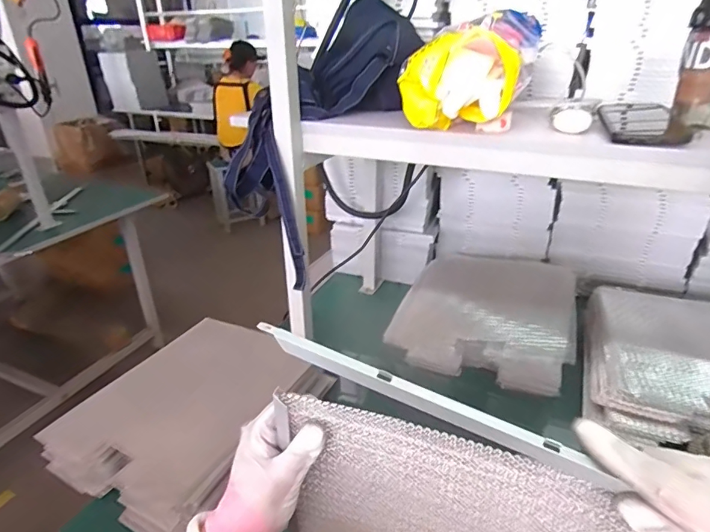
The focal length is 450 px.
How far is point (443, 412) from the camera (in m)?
0.299
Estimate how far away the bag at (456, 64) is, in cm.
57.6
